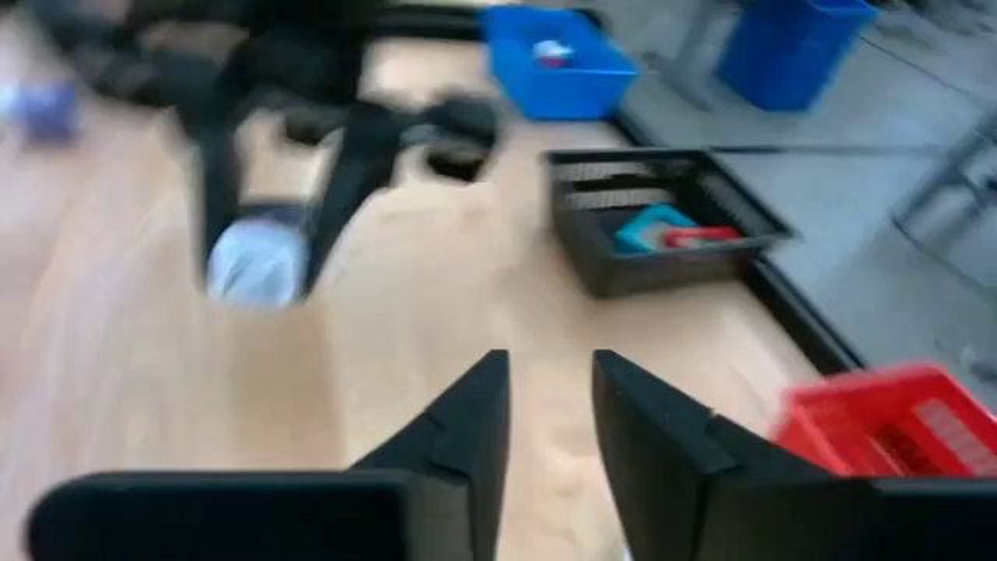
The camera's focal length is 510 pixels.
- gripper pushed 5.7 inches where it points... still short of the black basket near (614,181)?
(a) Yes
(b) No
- (a)
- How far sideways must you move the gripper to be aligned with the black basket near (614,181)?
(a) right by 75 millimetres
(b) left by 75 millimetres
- (a)
